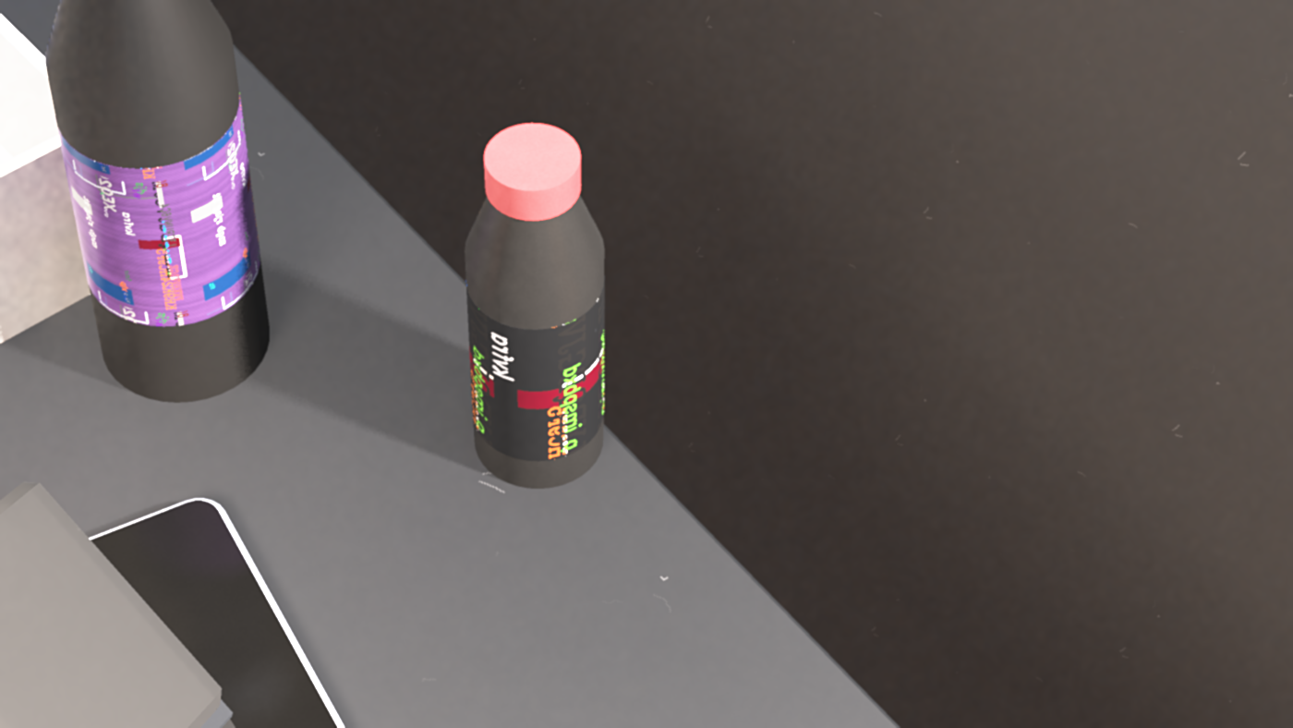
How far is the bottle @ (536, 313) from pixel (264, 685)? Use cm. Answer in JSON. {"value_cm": 14.7}
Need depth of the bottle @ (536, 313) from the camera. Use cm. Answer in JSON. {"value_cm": 89.5}
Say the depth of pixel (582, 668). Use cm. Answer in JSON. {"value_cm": 91.3}
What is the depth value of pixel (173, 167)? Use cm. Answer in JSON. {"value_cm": 90.2}
